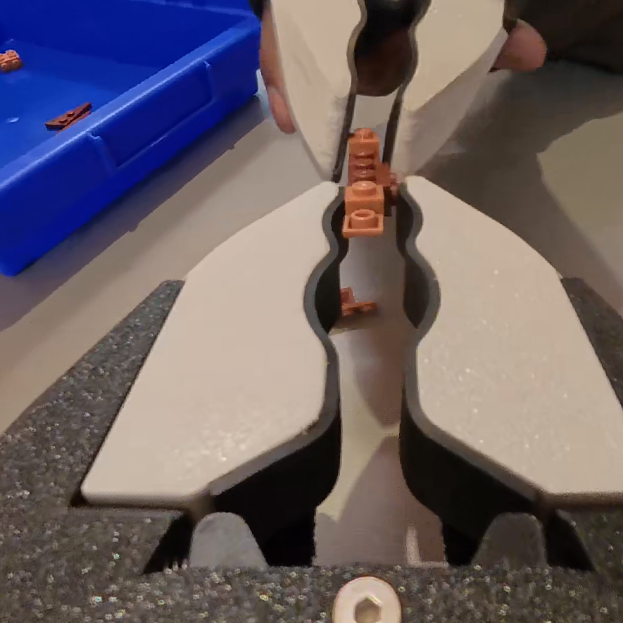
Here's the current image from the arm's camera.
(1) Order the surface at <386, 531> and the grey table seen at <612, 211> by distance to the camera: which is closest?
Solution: Comparing the surface at <386, 531> and the grey table seen at <612, 211>, the smaller distance from the camera belongs to the surface at <386, 531>.
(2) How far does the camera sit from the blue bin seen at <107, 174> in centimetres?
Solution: Seen from the camera, the blue bin seen at <107, 174> lies at a depth of 27.4 cm.
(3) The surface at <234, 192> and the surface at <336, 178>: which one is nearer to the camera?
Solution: Between the surface at <234, 192> and the surface at <336, 178>, the one that comes first in depth is the surface at <336, 178>.
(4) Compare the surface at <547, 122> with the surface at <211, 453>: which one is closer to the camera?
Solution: The nearer to the camera, of the surface at <547, 122> and the surface at <211, 453>, is the surface at <211, 453>.
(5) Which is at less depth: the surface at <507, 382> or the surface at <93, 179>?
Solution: Between the surface at <507, 382> and the surface at <93, 179>, the lens is nearest to the surface at <507, 382>.
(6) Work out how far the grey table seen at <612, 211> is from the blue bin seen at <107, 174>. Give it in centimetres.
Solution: The direct distance between the grey table seen at <612, 211> and the blue bin seen at <107, 174> works out to 23.7 cm.
